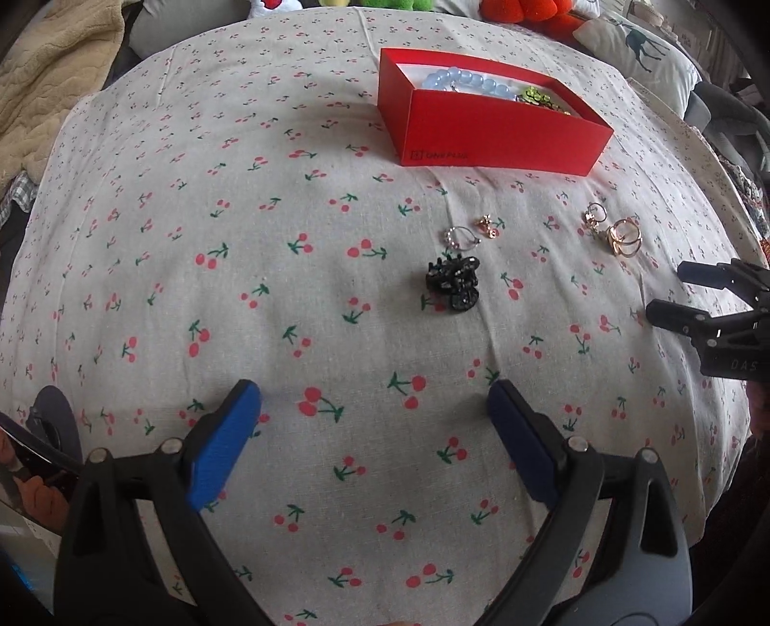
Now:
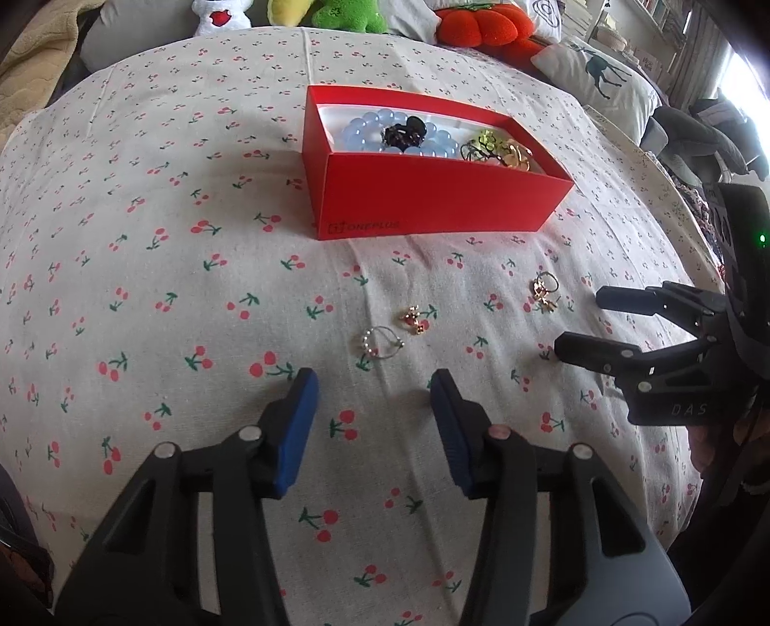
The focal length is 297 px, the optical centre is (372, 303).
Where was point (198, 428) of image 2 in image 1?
[298, 302]
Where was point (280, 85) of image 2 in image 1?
[345, 55]
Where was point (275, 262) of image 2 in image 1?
[368, 176]
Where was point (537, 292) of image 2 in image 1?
[588, 221]
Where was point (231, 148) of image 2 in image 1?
[313, 101]
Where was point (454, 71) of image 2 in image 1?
[501, 43]
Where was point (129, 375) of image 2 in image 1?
[228, 262]
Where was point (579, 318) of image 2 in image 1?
[627, 249]
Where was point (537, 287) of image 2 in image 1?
[588, 217]
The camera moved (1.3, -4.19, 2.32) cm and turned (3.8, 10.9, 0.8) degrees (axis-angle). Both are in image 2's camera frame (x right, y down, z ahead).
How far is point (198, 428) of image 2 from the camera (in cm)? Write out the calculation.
In image 1: (298, 302)
Lens distortion: too large to triangulate
Estimated depth ≈ 9.6 cm
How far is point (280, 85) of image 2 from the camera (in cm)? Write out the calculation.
In image 1: (345, 55)
Lens distortion: too large to triangulate
Estimated depth ≈ 24.7 cm
